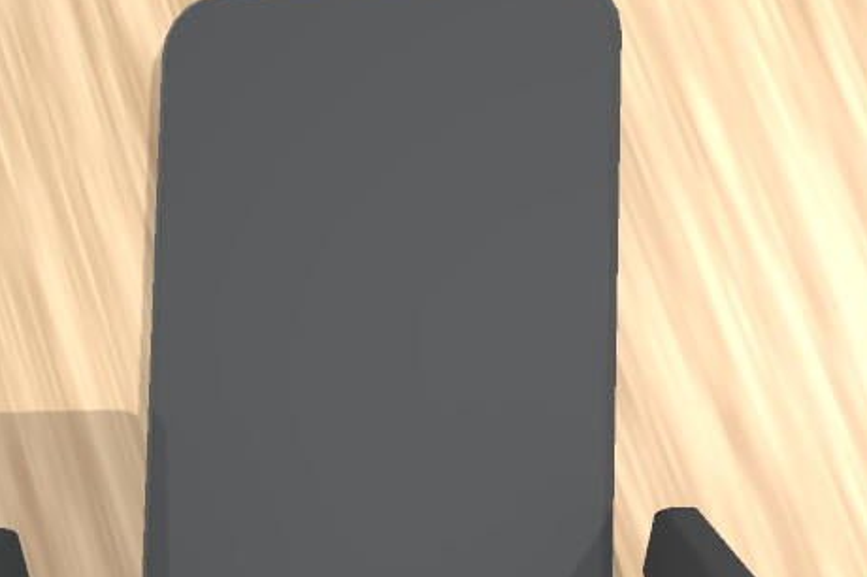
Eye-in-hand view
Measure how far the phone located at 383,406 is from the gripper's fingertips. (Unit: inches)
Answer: 0.9 inches
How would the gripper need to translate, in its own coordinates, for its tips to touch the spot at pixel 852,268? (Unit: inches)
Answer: 2.9 inches to the right, 1.2 inches up, 0.9 inches forward
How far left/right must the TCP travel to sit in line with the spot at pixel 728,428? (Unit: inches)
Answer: 2.3 inches to the right
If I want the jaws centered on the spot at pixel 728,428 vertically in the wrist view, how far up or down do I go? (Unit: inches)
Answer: 0.4 inches up
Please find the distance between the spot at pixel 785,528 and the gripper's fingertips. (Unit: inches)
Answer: 2.6 inches
